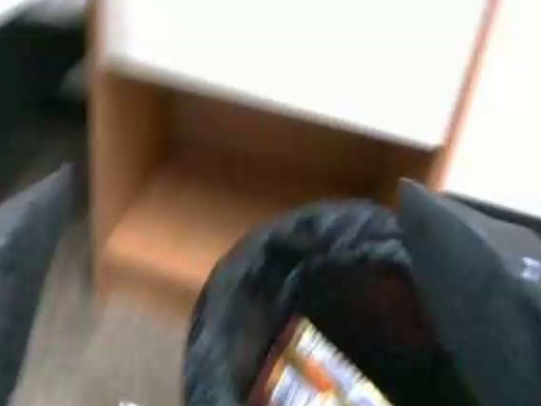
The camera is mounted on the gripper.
farther from camera (the surface at column 187, row 213 vs the surface at column 84, row 398): the surface at column 187, row 213
camera depth of the surface at column 110, row 2: 454mm
viewer distance to the surface at column 460, row 48: 439mm
camera-to-surface at column 368, row 42 distance: 445mm
more distant of the surface at column 220, row 82 / the surface at column 120, row 179: the surface at column 120, row 179
